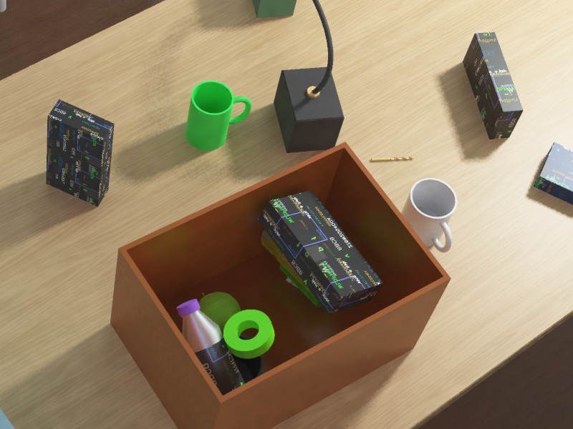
Query: The bottle @ (x=210, y=347) and the mug @ (x=431, y=211): distance? I need it in metres. Round it.
Result: 0.5 m
Query: So how far is the box @ (x=79, y=152) from the point at (x=278, y=319)? I need it in metres. Round it.
Result: 0.4 m
Query: the bottle @ (x=210, y=347) further than 1 m from cam
Answer yes or no.
Result: yes
Query: Depth reading at the mug @ (x=431, y=211)? I need it in metres. Round it.
Result: 2.2 m
Query: Quick check: how far is the point at (x=445, y=245) from the point at (x=157, y=156)? I need it in metres. Round it.
Result: 0.5 m
Query: Camera distance of the point at (x=351, y=226)? I need it in metres. Round it.
Result: 2.1 m
